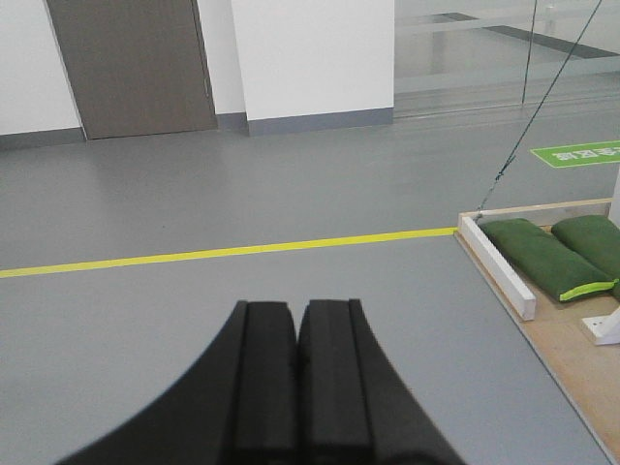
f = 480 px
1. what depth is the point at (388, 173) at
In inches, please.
94.0 inches.
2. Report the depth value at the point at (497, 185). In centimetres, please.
218.1 centimetres.
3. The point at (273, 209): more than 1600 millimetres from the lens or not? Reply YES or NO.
YES.
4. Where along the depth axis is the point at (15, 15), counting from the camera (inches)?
116.5 inches.
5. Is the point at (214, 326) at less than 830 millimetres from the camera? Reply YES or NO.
NO.
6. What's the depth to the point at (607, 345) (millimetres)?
1241 millimetres.
